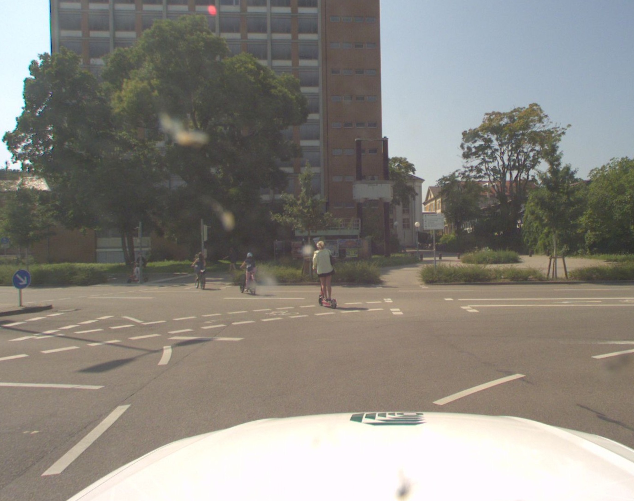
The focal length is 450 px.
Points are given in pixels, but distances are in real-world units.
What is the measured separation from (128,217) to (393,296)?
24.9 meters

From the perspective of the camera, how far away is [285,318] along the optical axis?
1091cm

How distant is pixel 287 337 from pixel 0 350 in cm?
480

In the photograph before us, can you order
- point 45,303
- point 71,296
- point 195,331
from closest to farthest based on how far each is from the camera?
point 195,331, point 45,303, point 71,296

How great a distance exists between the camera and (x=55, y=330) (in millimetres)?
10754

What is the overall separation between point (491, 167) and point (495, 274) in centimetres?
3540

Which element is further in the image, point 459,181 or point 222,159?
point 459,181

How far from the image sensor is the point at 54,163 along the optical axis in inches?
1315

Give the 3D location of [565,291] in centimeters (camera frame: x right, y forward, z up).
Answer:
(881, 1472, -143)

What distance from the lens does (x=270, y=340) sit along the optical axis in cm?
825

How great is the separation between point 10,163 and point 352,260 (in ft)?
81.7

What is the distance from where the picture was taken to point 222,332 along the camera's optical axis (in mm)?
9331

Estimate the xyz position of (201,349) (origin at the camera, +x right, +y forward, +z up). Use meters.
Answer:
(-1.84, 7.80, -1.61)

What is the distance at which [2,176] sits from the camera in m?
30.1

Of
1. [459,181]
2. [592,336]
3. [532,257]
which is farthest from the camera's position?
[459,181]

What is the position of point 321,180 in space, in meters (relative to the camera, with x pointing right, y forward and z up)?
(0.99, 61.10, 9.33)

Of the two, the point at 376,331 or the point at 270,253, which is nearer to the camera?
the point at 376,331

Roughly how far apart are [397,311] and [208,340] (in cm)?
496

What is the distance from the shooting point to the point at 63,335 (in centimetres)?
997

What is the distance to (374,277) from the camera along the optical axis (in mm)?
21962

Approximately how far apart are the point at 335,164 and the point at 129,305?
4806 cm

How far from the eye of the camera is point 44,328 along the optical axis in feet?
36.7

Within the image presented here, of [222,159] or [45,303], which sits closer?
[45,303]
